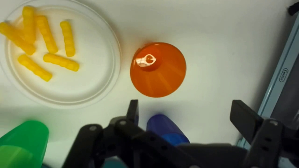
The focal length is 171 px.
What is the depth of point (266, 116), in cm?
35.0
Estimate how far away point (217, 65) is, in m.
0.335
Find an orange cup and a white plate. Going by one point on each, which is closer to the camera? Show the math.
Orange cup: at (161, 79), depth ≈ 24.3 cm
White plate: at (93, 72), depth ≈ 29.7 cm
Depths: 24.3 < 29.7
Closer to the camera: orange cup
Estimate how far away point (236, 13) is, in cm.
30.1
